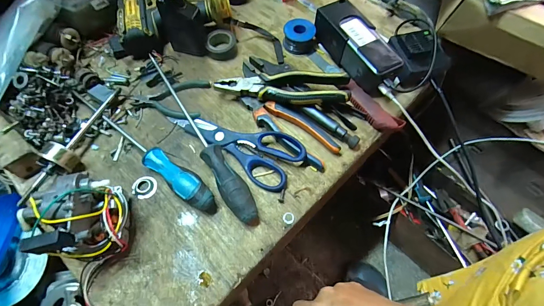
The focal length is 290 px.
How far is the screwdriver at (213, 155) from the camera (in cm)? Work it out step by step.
Edges: (155, 58), (240, 220)
Actual span across the view ~ 25.9 cm
Apparent span = sqrt((240 - 155)**2 + (220 - 58)**2) = 183 px
Depth = focal length * actual span / apparent span = 290 * 25.9 / 183 = 41.0 cm
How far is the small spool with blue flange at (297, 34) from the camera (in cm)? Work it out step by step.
Edges: (299, 18), (299, 55)
Actual span across the view ~ 6.3 cm
Apparent span = 55 - 18 = 37 px
Depth = focal length * actual span / apparent span = 290 * 6.3 / 37 = 49.4 cm
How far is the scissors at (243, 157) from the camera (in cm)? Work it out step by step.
Edges: (179, 119), (277, 192)
Actual span across the view ~ 17.4 cm
Apparent span = sqrt((277 - 179)**2 + (192 - 119)**2) = 122 px
Depth = focal length * actual span / apparent span = 290 * 17.4 / 122 = 41.4 cm
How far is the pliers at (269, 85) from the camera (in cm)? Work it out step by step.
Edges: (215, 89), (344, 90)
Actual span across the view ~ 19.6 cm
Apparent span = sqrt((344 - 215)**2 + (90 - 89)**2) = 129 px
Depth = focal length * actual span / apparent span = 290 * 19.6 / 129 = 44.1 cm
